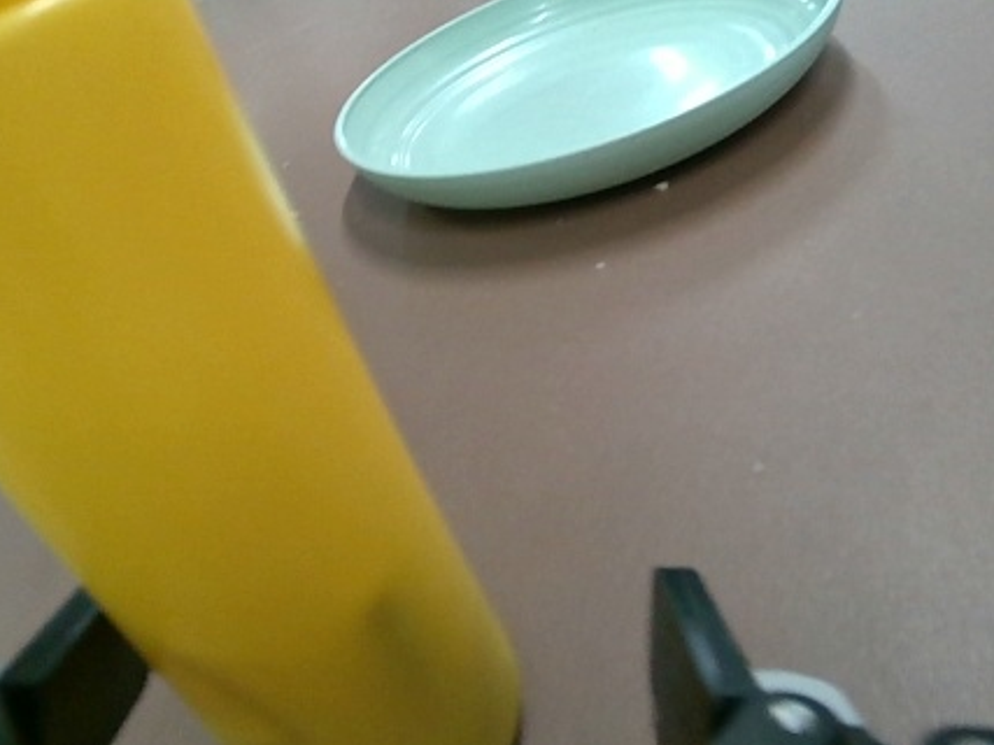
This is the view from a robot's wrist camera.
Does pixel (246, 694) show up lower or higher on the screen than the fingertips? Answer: lower
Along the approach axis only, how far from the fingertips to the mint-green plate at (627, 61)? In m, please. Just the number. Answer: 0.218
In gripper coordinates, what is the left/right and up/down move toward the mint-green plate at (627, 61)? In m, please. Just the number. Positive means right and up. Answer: 0.077, 0.117
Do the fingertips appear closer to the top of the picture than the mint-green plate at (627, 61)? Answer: no
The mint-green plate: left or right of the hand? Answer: right
